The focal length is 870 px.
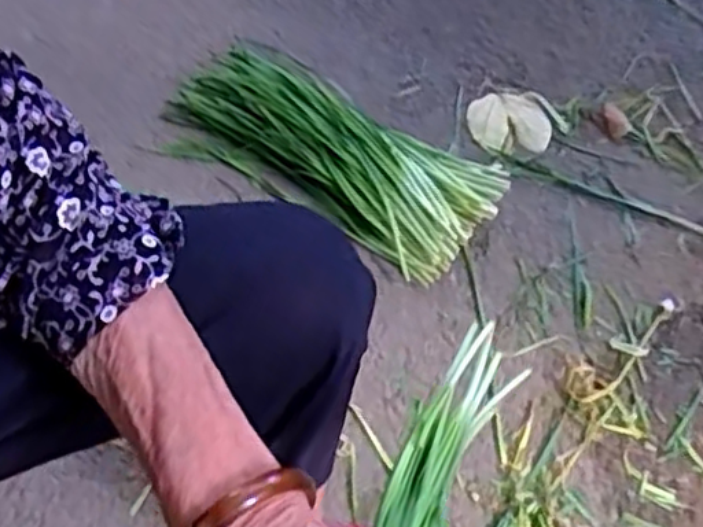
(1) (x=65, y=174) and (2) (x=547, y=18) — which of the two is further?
(2) (x=547, y=18)

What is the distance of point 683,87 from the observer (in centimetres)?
113.6

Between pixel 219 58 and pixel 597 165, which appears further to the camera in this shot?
pixel 219 58

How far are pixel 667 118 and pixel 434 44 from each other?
323 mm

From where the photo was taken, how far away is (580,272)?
95.3cm

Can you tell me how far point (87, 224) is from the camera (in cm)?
35.9

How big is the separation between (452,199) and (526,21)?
43.3 centimetres

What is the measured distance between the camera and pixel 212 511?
31.8 cm

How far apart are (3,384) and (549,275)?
0.679 m

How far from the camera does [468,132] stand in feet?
3.555

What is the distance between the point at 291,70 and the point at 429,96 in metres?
0.185

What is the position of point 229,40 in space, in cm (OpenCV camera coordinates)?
(-16.8, -30.8, 119.4)

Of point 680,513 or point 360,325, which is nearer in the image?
point 360,325

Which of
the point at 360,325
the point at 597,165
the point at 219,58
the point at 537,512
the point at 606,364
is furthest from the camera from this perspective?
the point at 219,58

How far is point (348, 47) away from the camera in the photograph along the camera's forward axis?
120.6cm

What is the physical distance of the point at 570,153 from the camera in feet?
3.493

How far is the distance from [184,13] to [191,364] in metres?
1.014

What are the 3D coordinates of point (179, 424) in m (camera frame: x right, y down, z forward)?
(-0.067, 0.062, 0.334)

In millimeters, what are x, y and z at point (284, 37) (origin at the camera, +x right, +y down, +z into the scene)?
(-93, -314, 1205)

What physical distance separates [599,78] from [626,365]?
44.9 centimetres

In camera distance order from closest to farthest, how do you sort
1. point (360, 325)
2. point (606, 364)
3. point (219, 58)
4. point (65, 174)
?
point (65, 174) → point (360, 325) → point (606, 364) → point (219, 58)

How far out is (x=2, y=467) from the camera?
0.422 meters

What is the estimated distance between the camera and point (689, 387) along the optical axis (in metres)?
0.874
